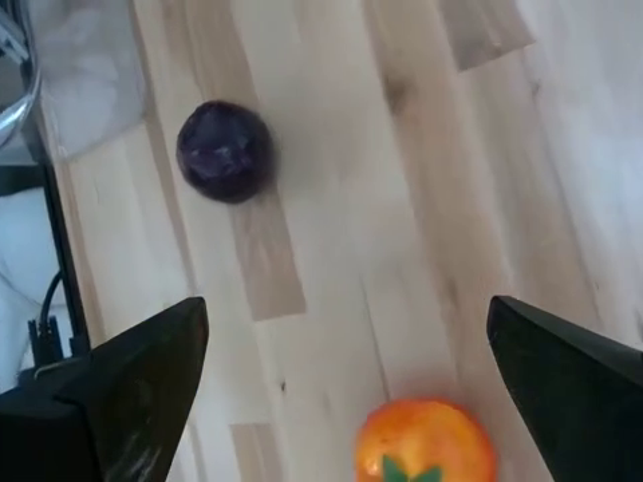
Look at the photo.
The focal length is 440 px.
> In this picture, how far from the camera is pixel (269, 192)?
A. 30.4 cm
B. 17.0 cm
A. 30.4 cm
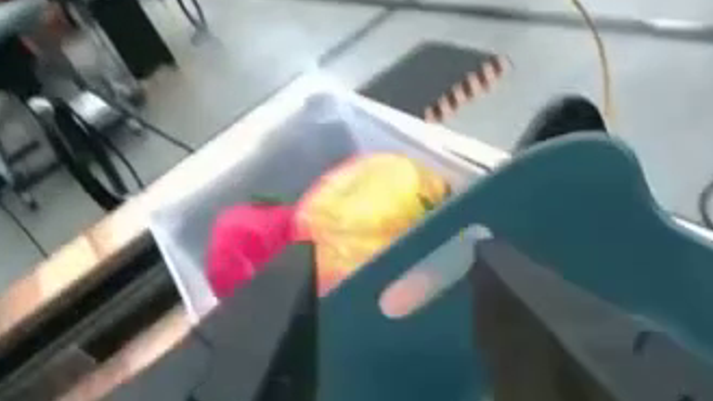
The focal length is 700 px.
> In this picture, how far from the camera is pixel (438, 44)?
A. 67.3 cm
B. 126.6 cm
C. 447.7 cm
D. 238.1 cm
D. 238.1 cm
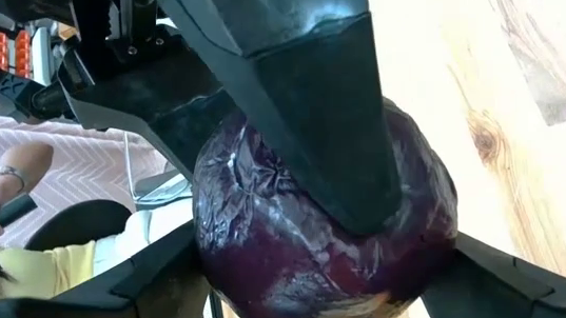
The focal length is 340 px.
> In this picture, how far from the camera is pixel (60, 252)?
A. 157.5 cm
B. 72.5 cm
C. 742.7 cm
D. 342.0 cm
B. 72.5 cm
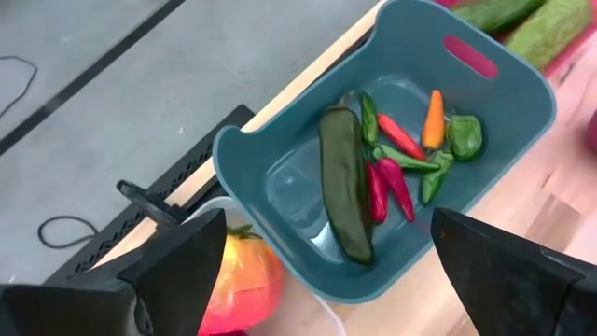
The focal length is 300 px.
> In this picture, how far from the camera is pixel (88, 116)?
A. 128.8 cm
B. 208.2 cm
A. 128.8 cm
